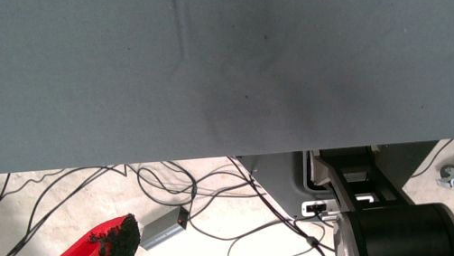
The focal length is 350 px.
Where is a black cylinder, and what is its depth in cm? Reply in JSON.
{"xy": [407, 240], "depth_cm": 50.1}
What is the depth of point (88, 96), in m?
0.20
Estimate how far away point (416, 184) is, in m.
1.38
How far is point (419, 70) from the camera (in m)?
0.21
